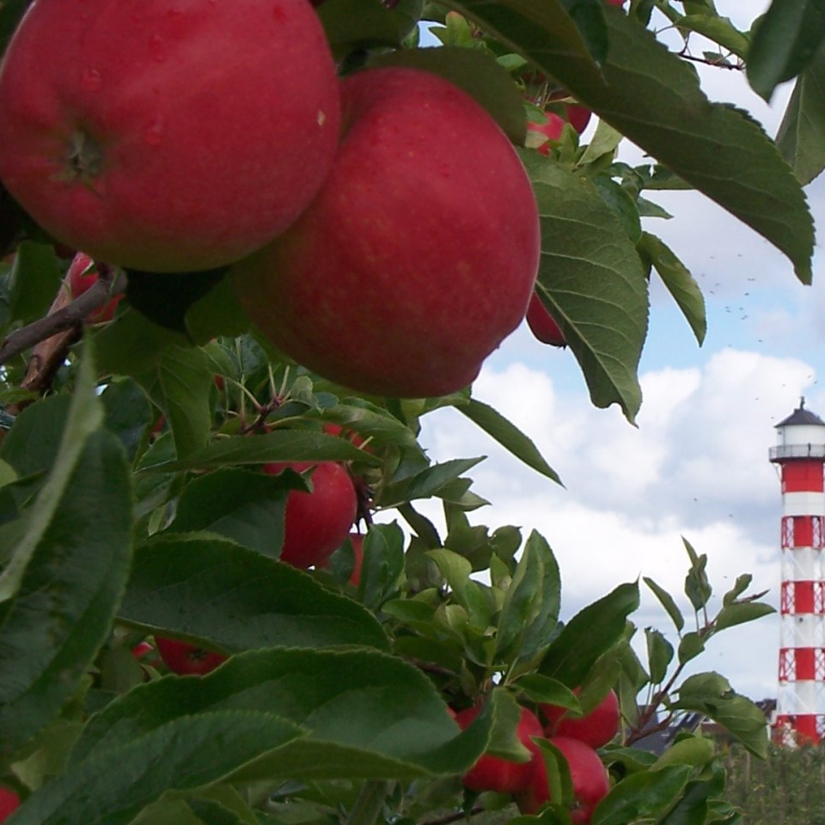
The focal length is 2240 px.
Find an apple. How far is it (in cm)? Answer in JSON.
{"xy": [404, 245], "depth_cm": 50.1}
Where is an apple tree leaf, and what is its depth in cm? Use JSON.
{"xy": [41, 602], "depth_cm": 47.5}
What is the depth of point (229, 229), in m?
0.478
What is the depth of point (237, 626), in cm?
55.4
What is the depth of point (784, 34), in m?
0.592
